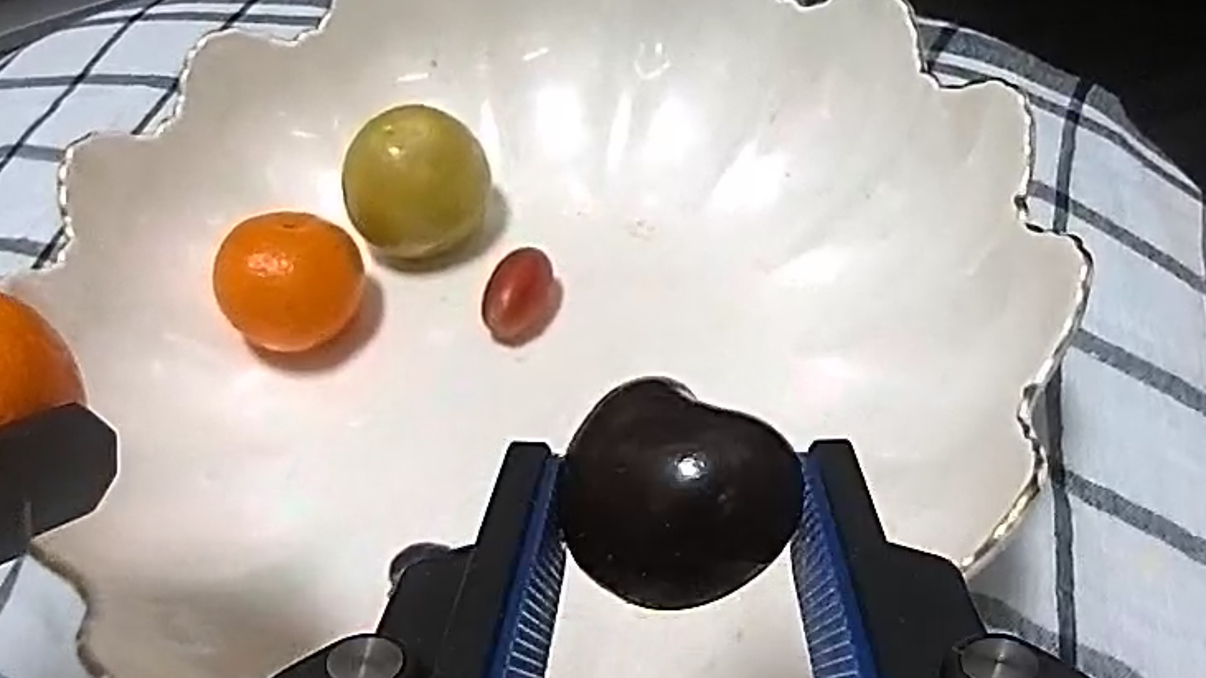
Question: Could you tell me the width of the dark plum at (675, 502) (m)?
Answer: 0.028 meters

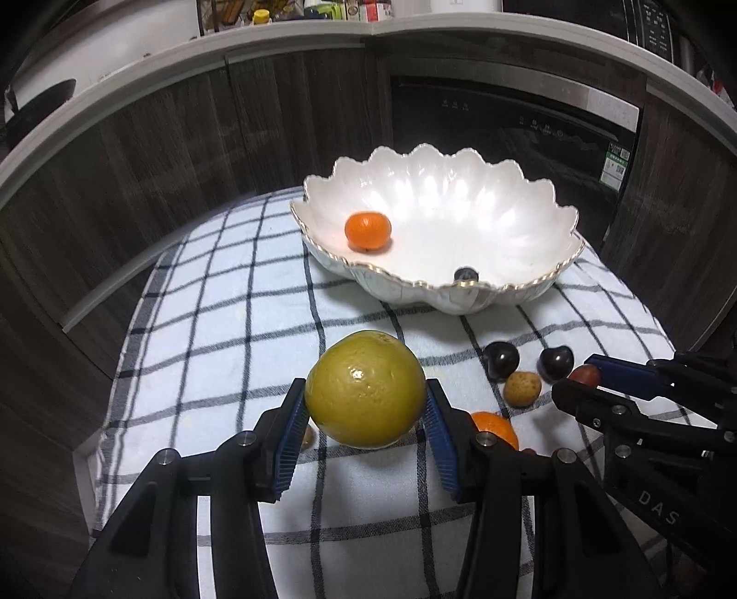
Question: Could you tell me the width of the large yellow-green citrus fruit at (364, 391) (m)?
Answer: 0.044 meters

